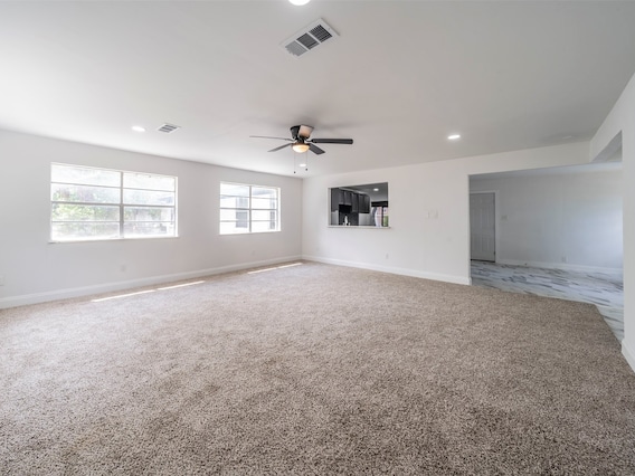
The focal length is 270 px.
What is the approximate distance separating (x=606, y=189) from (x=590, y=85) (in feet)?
18.7

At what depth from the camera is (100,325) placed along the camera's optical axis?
3011mm

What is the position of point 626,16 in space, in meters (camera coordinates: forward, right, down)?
(1.77, 1.91, -1.38)

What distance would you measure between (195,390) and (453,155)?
5537 millimetres

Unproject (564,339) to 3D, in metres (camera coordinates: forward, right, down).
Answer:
(2.92, 2.53, 1.05)

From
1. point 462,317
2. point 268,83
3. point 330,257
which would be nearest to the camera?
point 268,83

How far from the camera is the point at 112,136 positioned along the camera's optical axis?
3886 mm

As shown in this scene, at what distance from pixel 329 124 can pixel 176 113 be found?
6.16ft

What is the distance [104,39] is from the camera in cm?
182

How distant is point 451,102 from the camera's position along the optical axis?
2.95 meters

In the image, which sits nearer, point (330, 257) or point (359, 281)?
point (359, 281)

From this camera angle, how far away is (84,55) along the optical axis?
1981 millimetres

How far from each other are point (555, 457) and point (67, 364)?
345cm

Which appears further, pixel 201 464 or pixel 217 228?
pixel 217 228

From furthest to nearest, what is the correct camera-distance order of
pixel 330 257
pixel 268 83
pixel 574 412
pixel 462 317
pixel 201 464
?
pixel 330 257 → pixel 462 317 → pixel 268 83 → pixel 574 412 → pixel 201 464

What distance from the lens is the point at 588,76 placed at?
248cm

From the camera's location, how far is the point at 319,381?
2.03m

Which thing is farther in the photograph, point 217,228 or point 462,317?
point 217,228

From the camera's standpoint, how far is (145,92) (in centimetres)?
258

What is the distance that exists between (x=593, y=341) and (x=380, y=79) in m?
3.36

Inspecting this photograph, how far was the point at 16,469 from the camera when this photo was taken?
1.22 meters

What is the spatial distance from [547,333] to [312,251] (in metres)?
5.62

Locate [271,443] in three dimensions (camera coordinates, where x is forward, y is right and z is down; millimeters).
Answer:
(1446, -258, 1118)
